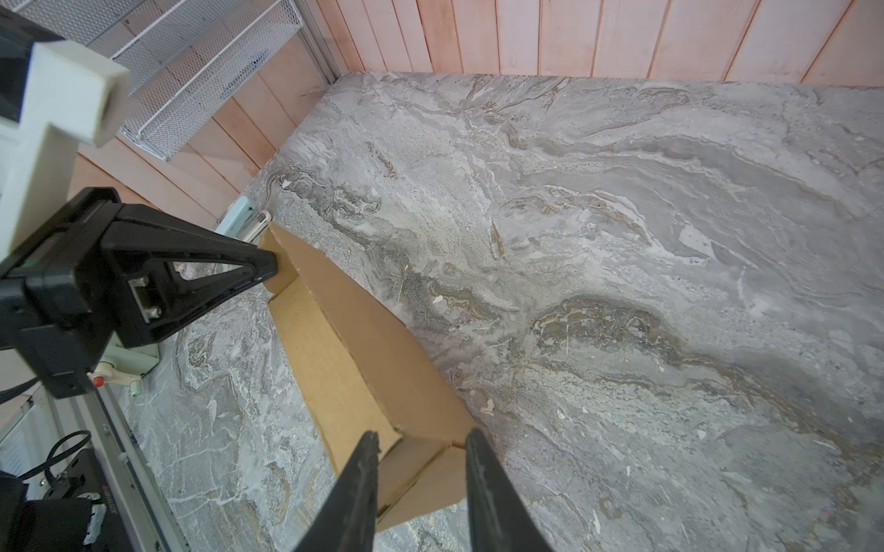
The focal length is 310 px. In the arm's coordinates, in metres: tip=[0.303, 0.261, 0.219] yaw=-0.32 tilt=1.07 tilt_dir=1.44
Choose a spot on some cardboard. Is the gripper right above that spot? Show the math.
Cardboard: pixel (366, 374)
Spot straight below the gripper: (505, 473)
Offset right in the image ≈ -0.036 m
Offset up in the image ≈ 0.030 m
Image right, in the arm's axes = (cos(yaw), sin(yaw)) = (cos(-0.32), sin(-0.32)) = (0.949, -0.315)
Image up, in the arm's axes = (-sin(yaw), cos(yaw)) = (0.315, 0.949)
Move = offset right × image right + offset up × image up = -0.036 × (0.949, -0.315) + 0.030 × (0.315, 0.949) = (-0.025, 0.040) m
Target = tip + move = (0.303, 0.261) + (-0.025, 0.040) = (0.278, 0.301) m
Distance to move = √((-0.025)² + 0.040²) = 0.047 m
Lined up (within 0.02 m)? 0.047 ≥ 0.02, so no
